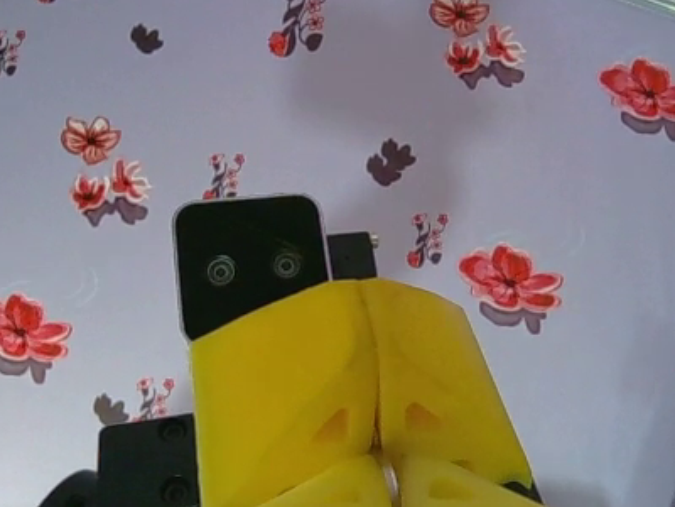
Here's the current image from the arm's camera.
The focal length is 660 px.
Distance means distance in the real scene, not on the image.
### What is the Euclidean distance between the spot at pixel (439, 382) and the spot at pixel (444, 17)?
752 mm.

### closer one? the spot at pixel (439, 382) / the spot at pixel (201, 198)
The spot at pixel (439, 382).

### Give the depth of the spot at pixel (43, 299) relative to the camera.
771 mm.

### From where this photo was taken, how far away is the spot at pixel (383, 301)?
91 mm.

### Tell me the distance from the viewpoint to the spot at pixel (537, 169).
742 mm.

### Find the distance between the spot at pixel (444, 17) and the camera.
770 mm.

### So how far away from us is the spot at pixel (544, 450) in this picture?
709 mm.

